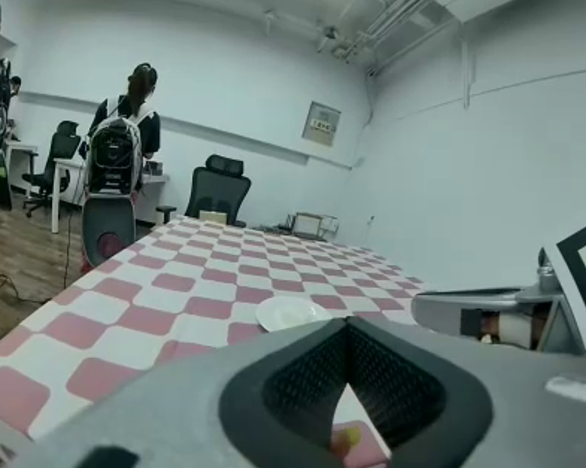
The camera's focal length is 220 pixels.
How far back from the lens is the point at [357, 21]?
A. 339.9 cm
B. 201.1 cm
B
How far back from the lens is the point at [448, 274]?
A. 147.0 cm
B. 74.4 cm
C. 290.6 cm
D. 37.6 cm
A
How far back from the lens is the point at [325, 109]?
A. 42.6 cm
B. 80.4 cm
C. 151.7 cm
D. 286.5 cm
D
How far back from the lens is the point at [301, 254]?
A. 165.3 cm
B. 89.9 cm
B
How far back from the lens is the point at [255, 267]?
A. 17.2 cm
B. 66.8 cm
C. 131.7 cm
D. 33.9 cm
B
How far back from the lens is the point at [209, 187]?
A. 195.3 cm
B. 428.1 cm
A
